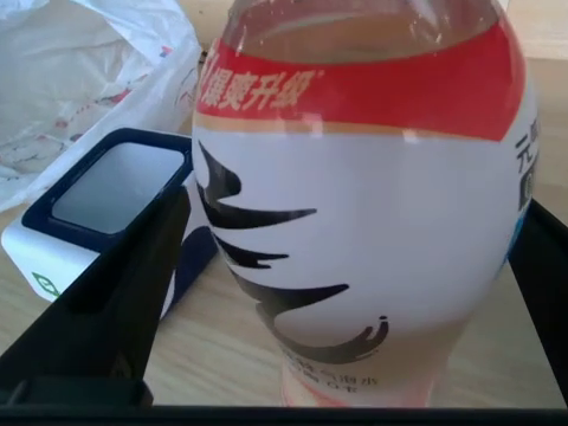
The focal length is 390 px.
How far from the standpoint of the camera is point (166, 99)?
0.373 meters

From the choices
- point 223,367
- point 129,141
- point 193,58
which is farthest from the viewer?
point 193,58

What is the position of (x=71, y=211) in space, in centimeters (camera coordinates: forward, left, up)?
(25.4, 13.3, 0.1)

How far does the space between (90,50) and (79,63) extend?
0.085ft

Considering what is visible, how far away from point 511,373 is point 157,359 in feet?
0.671

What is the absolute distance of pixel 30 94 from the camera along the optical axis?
499 millimetres

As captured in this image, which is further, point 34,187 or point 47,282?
point 34,187

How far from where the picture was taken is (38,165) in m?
0.437

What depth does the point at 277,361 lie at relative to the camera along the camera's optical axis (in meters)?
0.228

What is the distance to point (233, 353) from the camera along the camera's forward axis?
236mm

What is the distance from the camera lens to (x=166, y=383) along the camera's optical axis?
229 millimetres

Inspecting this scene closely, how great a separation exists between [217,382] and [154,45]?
12.79 inches

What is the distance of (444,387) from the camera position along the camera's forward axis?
0.657 ft

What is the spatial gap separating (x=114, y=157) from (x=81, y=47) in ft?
0.817

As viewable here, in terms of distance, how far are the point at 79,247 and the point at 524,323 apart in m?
0.258

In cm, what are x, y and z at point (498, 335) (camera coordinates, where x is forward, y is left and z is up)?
(21.4, -12.5, -7.1)

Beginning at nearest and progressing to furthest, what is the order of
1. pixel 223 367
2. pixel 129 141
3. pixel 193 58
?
1. pixel 223 367
2. pixel 129 141
3. pixel 193 58

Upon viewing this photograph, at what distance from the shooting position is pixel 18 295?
0.953 feet

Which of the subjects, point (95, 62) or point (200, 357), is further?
point (95, 62)

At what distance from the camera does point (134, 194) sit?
0.258m

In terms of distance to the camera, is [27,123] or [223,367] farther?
[27,123]

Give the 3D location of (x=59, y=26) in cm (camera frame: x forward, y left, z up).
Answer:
(43.1, 23.9, 20.0)

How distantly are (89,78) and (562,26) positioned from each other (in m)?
0.528
